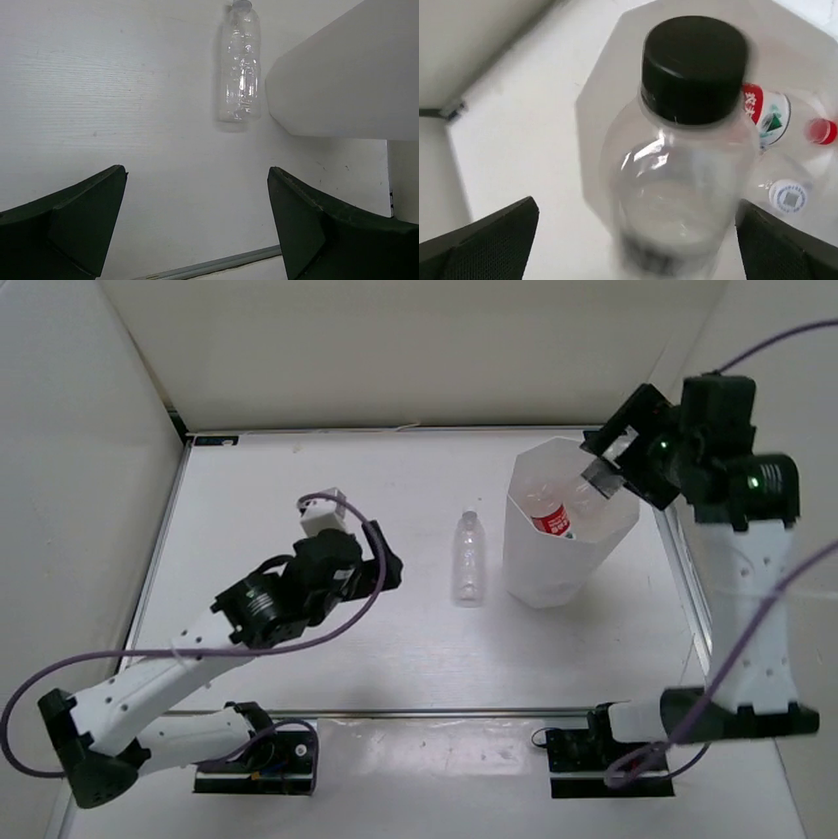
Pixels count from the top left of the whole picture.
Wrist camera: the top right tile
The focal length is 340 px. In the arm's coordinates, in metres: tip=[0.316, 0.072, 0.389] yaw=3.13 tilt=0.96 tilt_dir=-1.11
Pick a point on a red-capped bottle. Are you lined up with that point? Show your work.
Red-capped bottle: pixel (769, 116)
Going straight down, the gripper lands at: (756, 174)
Error right in the picture ≈ -0.002 m
Error up in the picture ≈ 0.059 m
Picture right, in the arm's axes = (cos(yaw), sin(yaw)) = (cos(3.13), sin(3.13)) = (-1.000, 0.012)
Picture up, in the arm's axes = (-sin(yaw), cos(yaw)) = (-0.012, -1.000)
Move = error right × picture right + error up × picture up = -0.002 × (-1.000, 0.012) + 0.059 × (-0.012, -1.000) = (0.001, -0.059) m
New position = tip + move = (0.316, 0.072) + (0.001, -0.059) = (0.317, 0.013) m
Distance to move = √(0.001² + (-0.059)²) = 0.059 m
Lined up (within 0.02 m)? 0.059 ≥ 0.02, so no
